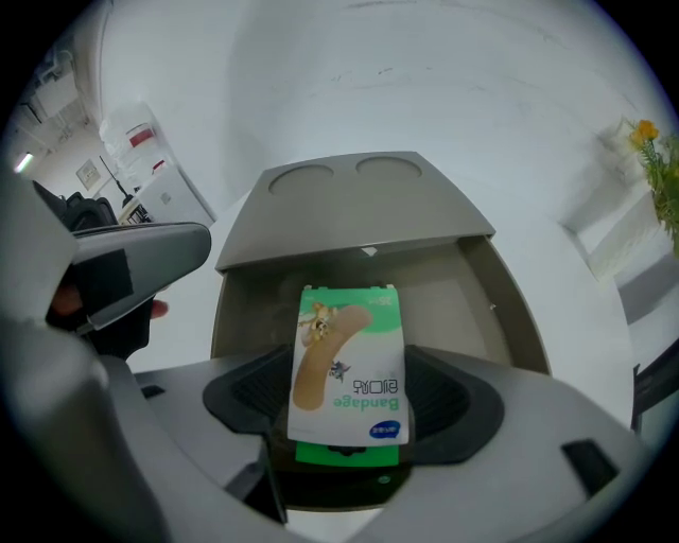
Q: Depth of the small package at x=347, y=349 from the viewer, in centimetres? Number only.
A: 8.6
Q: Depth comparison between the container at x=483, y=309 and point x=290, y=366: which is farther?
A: container at x=483, y=309
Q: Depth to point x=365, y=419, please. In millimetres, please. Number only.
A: 66
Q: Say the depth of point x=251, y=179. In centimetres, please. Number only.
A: 44.7
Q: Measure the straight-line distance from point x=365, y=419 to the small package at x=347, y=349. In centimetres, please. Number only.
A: 3.9
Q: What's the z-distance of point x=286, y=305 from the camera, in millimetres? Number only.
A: 120
